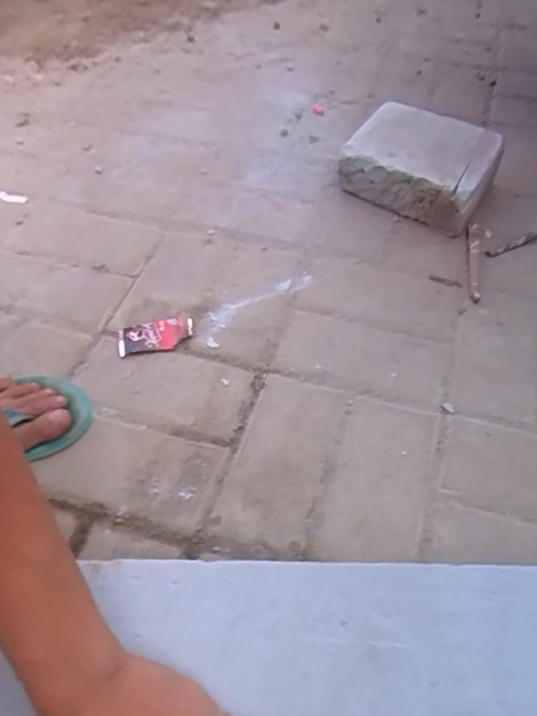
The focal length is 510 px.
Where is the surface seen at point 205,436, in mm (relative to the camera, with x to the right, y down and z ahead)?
(-67, 84, 545)

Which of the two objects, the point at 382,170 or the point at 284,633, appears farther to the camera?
the point at 382,170

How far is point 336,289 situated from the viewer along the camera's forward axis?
0.665 m

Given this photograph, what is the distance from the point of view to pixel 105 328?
25.35 inches

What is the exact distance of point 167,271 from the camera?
2.295ft

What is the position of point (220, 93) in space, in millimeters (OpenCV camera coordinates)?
(-89, -491, 994)

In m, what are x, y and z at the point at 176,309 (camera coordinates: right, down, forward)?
(-0.115, -0.060, 0.654)

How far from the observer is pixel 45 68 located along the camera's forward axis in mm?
1015

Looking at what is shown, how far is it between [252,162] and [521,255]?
44.0 cm

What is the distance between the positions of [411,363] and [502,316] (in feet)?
0.452

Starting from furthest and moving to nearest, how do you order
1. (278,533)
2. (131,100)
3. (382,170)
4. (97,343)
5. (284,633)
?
(131,100)
(382,170)
(97,343)
(278,533)
(284,633)

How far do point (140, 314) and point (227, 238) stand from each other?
0.173 meters

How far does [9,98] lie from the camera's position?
0.949 meters

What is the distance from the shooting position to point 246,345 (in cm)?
62.1

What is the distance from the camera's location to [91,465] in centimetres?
52.7

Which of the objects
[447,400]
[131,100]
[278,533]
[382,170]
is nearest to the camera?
[278,533]

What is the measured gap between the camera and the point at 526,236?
0.688m

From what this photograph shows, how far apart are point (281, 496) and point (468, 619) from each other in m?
0.205

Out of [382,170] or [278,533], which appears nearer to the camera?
[278,533]

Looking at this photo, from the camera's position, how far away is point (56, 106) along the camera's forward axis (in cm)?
92.7

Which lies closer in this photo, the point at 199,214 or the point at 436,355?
the point at 436,355

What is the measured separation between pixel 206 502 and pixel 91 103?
2.480 feet

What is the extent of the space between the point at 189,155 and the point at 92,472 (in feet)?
1.829
